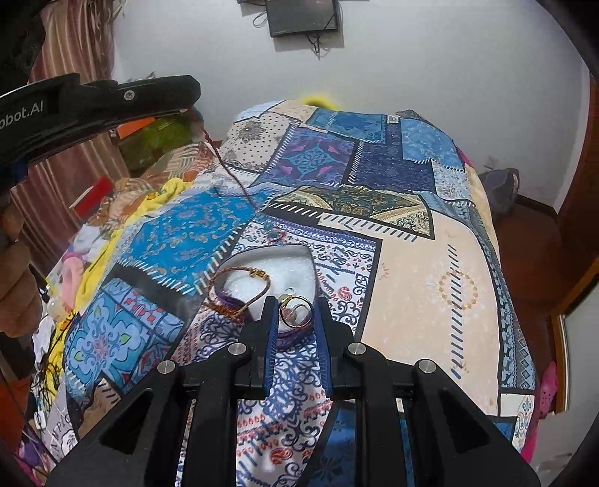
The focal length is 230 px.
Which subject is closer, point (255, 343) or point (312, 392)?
point (255, 343)

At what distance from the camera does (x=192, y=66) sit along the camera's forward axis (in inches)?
46.38

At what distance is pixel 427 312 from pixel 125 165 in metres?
2.083

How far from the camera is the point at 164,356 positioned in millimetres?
196

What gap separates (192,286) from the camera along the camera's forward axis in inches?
9.76

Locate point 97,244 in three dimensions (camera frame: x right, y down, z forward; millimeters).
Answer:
(-683, -13, 602)

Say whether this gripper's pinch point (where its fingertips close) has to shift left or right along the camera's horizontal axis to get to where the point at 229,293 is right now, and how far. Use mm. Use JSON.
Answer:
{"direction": "left", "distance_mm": 57}

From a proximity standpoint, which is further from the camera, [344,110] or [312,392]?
[344,110]

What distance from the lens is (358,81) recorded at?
1043mm

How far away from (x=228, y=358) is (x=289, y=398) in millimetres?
115

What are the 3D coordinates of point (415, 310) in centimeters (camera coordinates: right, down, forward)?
(12.4, 6.3, 20.4)

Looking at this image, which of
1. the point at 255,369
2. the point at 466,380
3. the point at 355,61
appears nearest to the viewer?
the point at 255,369

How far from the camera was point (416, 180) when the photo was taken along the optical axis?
18.75 inches

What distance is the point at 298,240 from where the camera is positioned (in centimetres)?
28.2

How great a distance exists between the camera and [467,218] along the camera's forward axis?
36.2 centimetres

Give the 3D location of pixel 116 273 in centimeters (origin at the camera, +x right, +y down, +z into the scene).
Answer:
(-27.3, 4.0, 28.3)

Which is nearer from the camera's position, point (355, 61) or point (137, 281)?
point (137, 281)

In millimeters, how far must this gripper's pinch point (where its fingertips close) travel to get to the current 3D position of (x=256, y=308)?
66

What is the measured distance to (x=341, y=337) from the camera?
0.087 m

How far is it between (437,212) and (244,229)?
0.296 meters

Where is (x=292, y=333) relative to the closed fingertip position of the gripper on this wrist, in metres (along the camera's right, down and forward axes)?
(-0.001, 0.032, 0.047)

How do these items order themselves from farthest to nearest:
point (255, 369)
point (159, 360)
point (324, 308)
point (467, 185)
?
1. point (467, 185)
2. point (159, 360)
3. point (324, 308)
4. point (255, 369)

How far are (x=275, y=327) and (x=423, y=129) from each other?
0.725m

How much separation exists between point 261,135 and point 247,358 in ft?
2.062

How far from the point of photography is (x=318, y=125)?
0.644 m

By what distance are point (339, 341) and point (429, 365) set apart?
37mm

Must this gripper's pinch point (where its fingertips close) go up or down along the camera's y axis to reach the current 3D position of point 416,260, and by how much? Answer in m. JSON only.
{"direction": "up", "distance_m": 0.021}
